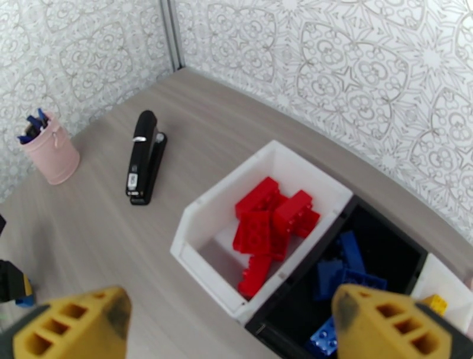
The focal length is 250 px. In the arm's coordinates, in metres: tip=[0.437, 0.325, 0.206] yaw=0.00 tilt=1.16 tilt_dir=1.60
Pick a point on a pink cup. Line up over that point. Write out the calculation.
Pink cup: pixel (51, 151)
Where the gripper would land: (247, 331)
Offset right in the picture ≈ -0.334 m
Offset up in the picture ≈ 0.240 m
Picture right, in the arm's axes = (cos(yaw), sin(yaw)) = (cos(0.00), sin(0.00)) = (1.000, 0.000)
Picture up, in the arm's axes = (-sin(yaw), cos(yaw)) = (0.000, 1.000)
Move = offset right * picture right + offset up * picture up = -0.334 * (1.000, 0.000) + 0.240 * (0.000, 1.000) = (-0.334, 0.240) m
Goal = tip + move = (0.437, 0.325) + (-0.334, 0.240) = (0.103, 0.565) m
Length of the move = sqrt((-0.334)^2 + 0.240^2) = 0.411 m
Lined up before moving (within 0.02 m)? 0.411 >= 0.02, so no
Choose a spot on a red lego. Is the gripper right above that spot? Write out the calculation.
Red lego: pixel (262, 195)
Where the gripper would land: (247, 331)
Offset right in the picture ≈ 0.022 m
Offset up in the picture ≈ 0.165 m
Picture right, in the arm's axes = (cos(yaw), sin(yaw)) = (cos(0.00), sin(0.00)) = (1.000, 0.000)
Picture up, in the arm's axes = (-sin(yaw), cos(yaw)) = (0.000, 1.000)
Move = offset right * picture right + offset up * picture up = 0.022 * (1.000, 0.000) + 0.165 * (0.000, 1.000) = (0.022, 0.165) m
Goal = tip + move = (0.437, 0.325) + (0.022, 0.165) = (0.459, 0.490) m
Length of the move = sqrt(0.022^2 + 0.165^2) = 0.166 m
Lined up (within 0.02 m)? 0.166 >= 0.02, so no
